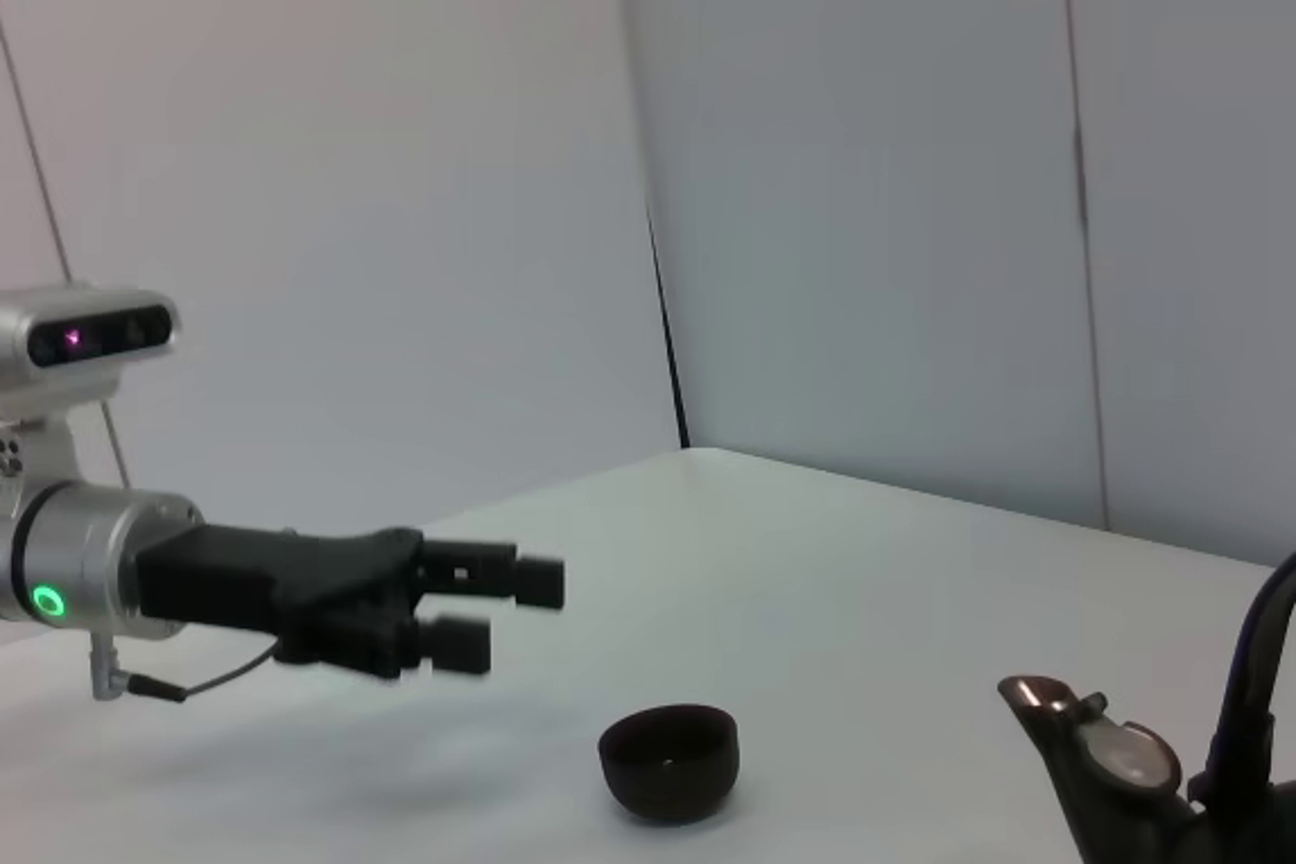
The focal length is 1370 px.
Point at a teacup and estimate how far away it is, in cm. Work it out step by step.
Pixel: (670, 763)
Edge pixels: (602, 764), (738, 764)
Apparent size = 738 - 602 = 136 px
True size ≈ 4.8 cm
Distance from the camera = focal length * true size / apparent size = 1370 * 4.8 / 136 = 48.4 cm
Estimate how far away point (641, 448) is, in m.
1.043
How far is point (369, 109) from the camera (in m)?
0.893
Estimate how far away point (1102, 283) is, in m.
0.685
